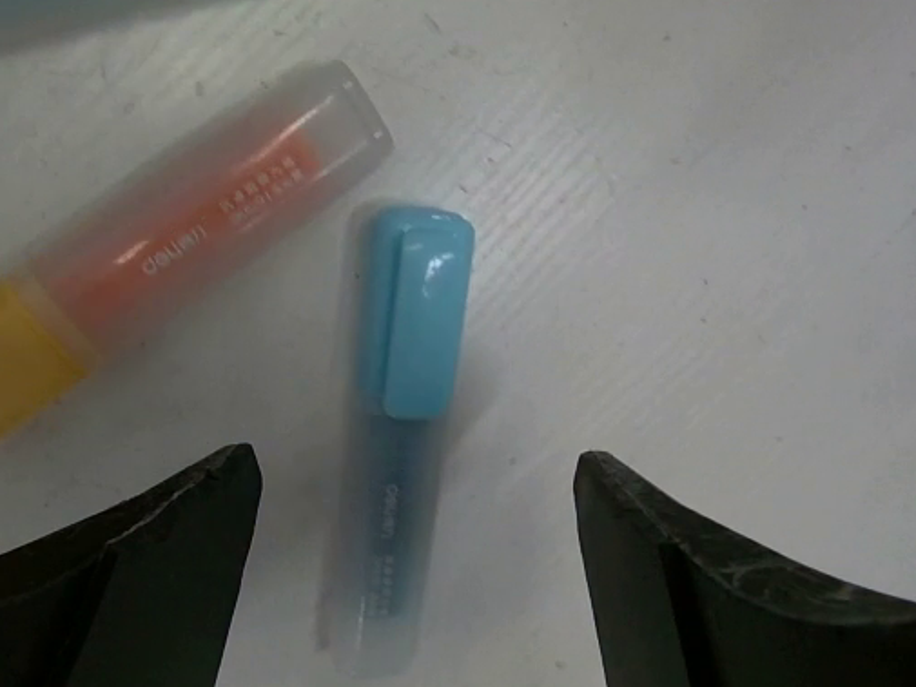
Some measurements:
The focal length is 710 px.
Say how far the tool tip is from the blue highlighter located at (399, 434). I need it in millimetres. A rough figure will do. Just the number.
15

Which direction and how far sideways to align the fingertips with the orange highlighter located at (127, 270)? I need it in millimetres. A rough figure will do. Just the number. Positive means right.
-54

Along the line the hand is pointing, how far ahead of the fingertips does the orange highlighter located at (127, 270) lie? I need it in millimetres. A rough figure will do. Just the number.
20

